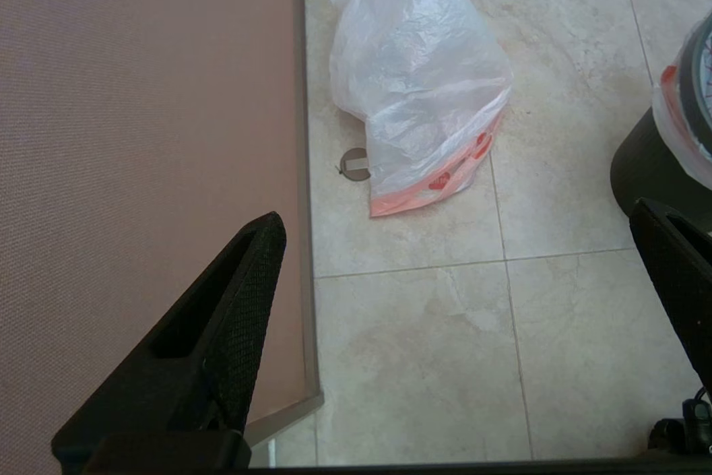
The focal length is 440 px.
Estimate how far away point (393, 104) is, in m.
0.62
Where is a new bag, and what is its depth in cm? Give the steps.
Location: (415, 91)
Edge pixels: (346, 111), (507, 60)
Size in pixels = sqrt((507 - 346)**2 + (111 - 60)**2) = 169 px
Real size ~ 26.4 cm
Distance from the camera = focal length * real size / size in pixels = 440 * 26.4 / 169 = 68.7 cm
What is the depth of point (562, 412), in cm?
62.9
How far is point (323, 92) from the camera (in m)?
0.74
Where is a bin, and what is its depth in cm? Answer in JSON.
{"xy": [648, 178], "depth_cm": 59.7}
